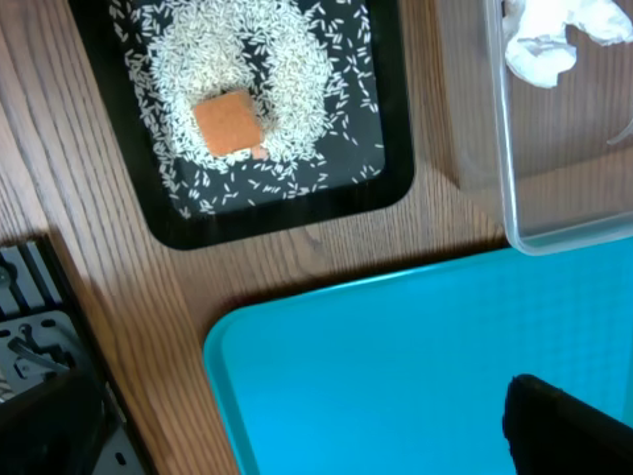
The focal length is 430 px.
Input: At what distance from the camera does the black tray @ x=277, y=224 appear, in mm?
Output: 323mm.
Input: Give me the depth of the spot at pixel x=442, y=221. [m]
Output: 0.356m.
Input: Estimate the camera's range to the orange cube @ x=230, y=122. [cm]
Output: 28.0cm.
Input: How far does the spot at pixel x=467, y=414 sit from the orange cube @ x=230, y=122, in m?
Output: 0.362m.
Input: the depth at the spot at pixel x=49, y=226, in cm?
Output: 31.7cm.
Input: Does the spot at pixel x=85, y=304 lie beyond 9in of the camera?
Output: Yes.
